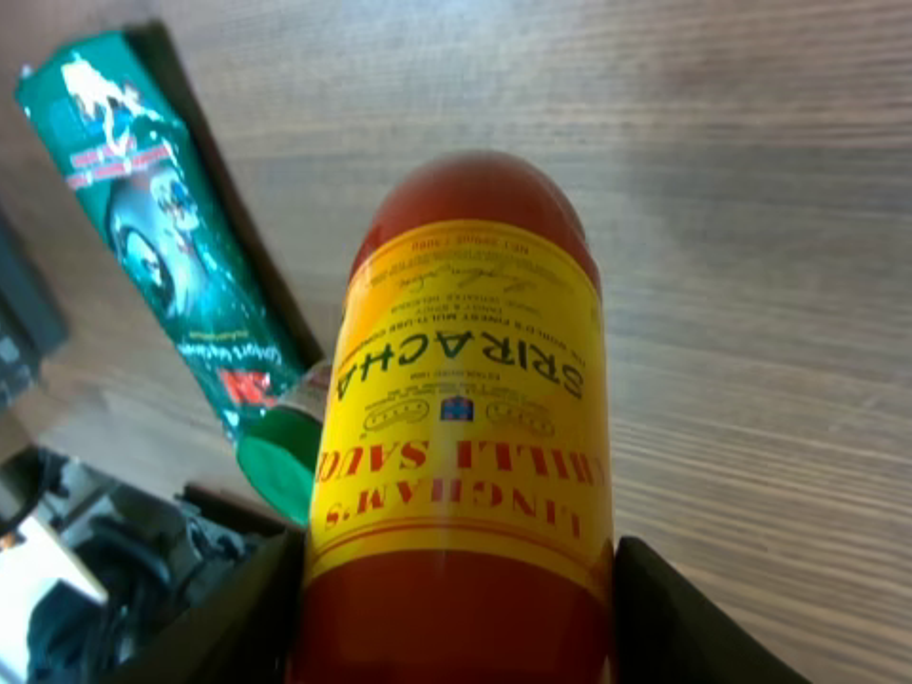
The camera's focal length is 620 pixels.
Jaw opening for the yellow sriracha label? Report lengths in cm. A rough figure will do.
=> Just about 5cm.
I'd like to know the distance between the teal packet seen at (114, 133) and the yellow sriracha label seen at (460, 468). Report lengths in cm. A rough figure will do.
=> It's about 32cm.
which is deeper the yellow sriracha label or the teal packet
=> The teal packet.
